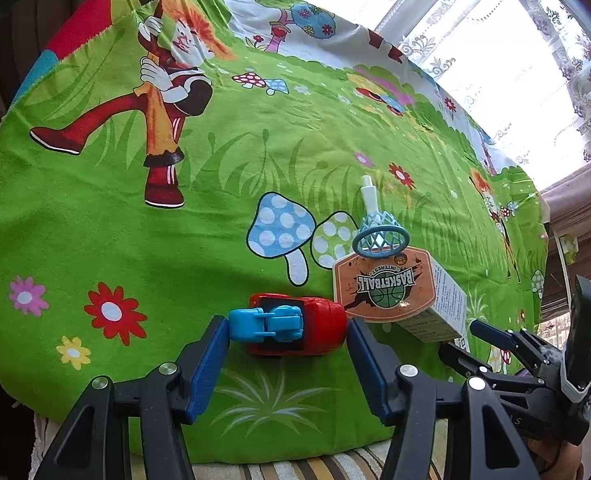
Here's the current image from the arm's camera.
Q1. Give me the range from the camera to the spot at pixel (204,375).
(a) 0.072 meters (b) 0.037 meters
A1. (a) 0.072 meters

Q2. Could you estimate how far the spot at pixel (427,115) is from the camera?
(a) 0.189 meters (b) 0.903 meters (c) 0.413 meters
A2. (c) 0.413 meters

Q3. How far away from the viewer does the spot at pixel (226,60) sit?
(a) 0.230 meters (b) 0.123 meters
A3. (a) 0.230 meters

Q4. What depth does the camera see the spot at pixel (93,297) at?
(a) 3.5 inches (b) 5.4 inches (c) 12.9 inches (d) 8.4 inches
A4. (a) 3.5 inches

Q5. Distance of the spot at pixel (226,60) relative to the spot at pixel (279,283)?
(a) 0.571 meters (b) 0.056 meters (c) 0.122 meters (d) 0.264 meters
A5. (d) 0.264 meters

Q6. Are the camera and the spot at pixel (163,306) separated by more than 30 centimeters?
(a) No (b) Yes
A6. (a) No

